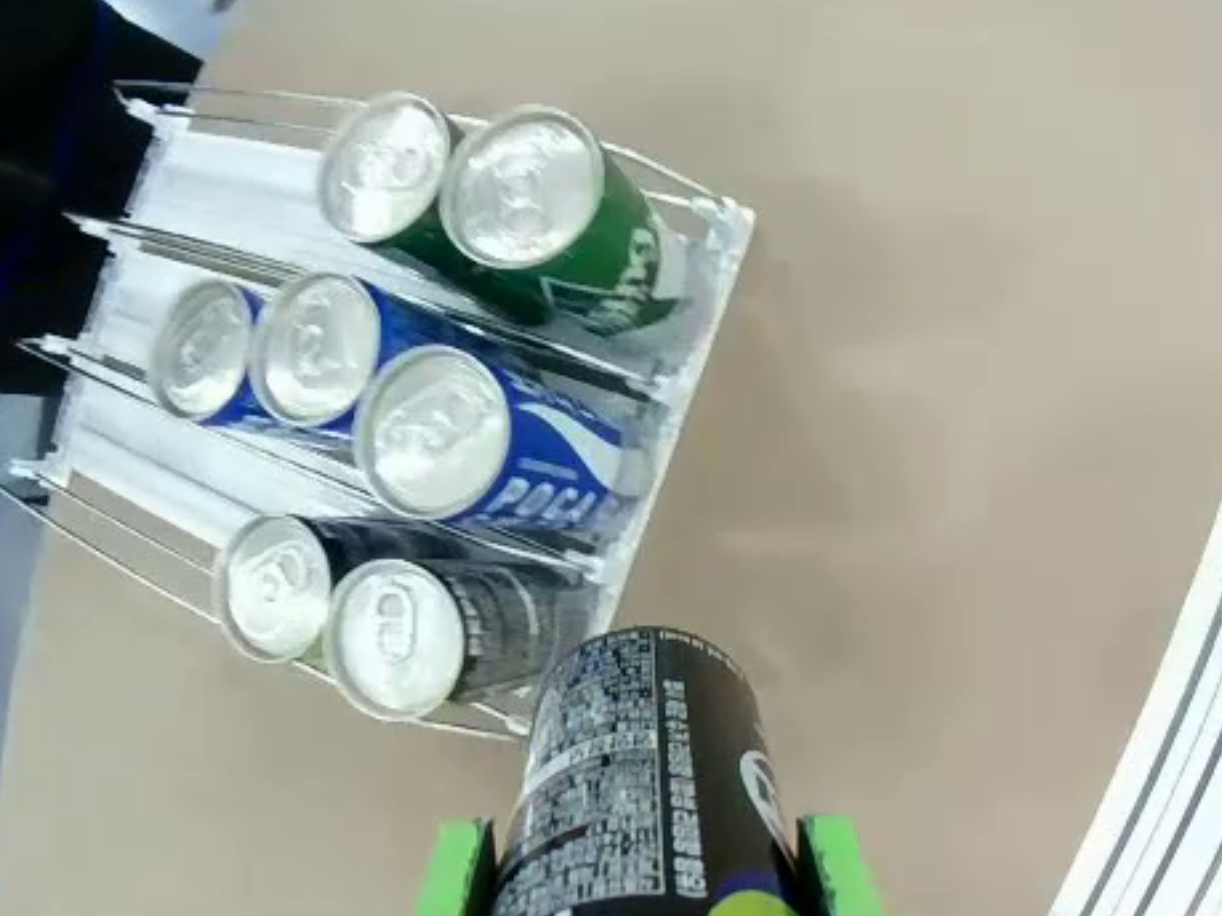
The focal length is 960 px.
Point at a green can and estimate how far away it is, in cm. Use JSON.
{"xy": [390, 153], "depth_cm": 28.3}
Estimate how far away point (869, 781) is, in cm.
37.9
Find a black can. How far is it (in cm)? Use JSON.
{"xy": [424, 632], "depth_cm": 29.7}
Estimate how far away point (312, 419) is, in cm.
28.9
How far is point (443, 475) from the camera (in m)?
0.276
